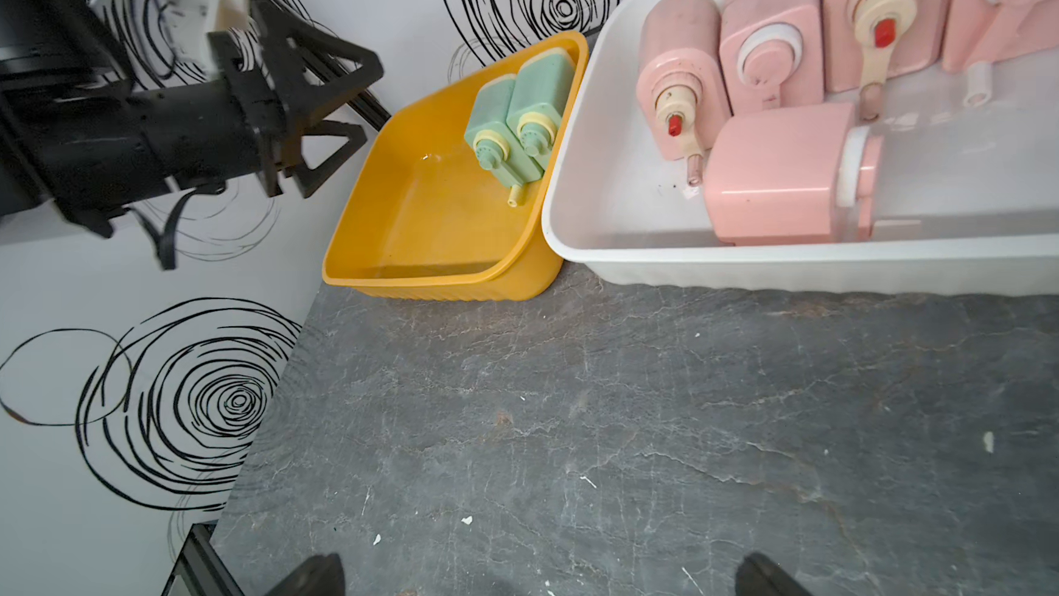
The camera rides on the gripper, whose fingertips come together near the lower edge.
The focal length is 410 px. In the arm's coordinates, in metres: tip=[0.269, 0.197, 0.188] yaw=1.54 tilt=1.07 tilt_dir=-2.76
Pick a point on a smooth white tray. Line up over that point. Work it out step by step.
Smooth white tray: pixel (1005, 185)
Going straight down, the gripper lands at: (729, 571)
Gap right in the image: about 0.170 m
Gap up in the image: about 0.168 m
Image right, in the arm's axes = (cos(yaw), sin(yaw)) = (cos(1.54), sin(1.54)) = (0.031, 1.000)
Image up, in the arm's axes = (-sin(yaw), cos(yaw)) = (-1.000, 0.031)
Move = gap right * image right + gap up * image up = 0.170 * (0.031, 1.000) + 0.168 * (-1.000, 0.031) = (-0.163, 0.175) m
Goal = tip + move = (0.269, 0.197) + (-0.163, 0.175) = (0.106, 0.372) m
Distance to move = sqrt((-0.163)^2 + 0.175^2) = 0.239 m
Lined up already (within 0.02 m)? 0.239 >= 0.02, so no
